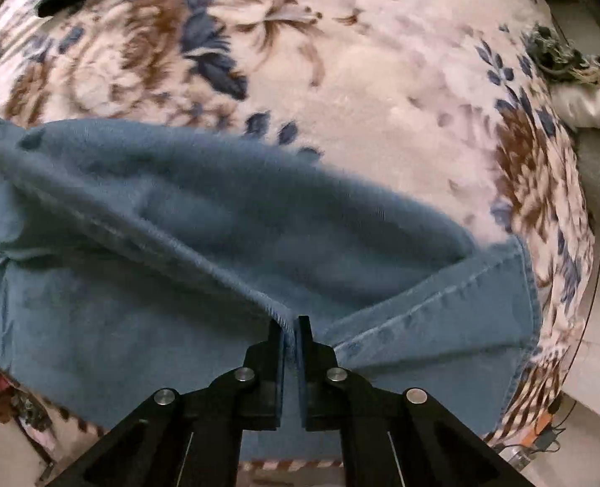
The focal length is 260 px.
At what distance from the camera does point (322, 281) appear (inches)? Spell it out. six inches
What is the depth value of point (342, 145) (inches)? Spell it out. seven inches
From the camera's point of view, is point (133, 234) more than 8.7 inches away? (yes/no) no
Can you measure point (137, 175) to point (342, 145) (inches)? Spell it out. six inches
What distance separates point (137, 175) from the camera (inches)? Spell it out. six inches
